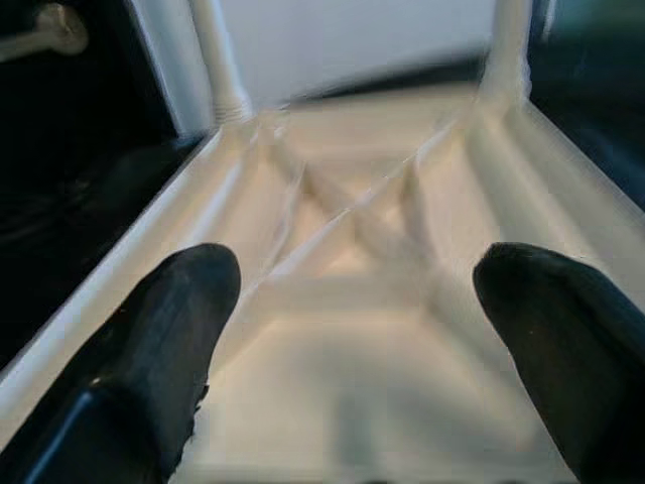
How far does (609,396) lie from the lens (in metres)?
0.061

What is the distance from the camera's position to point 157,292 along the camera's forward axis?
69mm

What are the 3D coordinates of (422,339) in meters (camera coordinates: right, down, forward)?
(0.043, 0.043, 0.183)

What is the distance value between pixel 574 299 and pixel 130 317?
73mm

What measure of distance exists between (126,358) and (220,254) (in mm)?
38

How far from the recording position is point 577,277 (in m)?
0.072

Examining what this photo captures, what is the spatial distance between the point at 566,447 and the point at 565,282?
28 millimetres

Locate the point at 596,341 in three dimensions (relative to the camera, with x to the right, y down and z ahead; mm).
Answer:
(42, 15, 64)

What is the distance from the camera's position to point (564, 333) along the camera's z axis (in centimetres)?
7.0

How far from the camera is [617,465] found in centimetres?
6.2

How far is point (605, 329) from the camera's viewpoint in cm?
6.3

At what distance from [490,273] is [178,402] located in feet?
0.234

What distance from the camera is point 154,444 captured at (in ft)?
0.209

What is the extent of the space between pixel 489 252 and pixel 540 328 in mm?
26

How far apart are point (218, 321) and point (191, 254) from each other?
1.7cm

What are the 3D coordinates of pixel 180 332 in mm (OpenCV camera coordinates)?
(-24, 15, 70)

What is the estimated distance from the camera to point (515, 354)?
0.285 feet

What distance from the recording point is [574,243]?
191mm
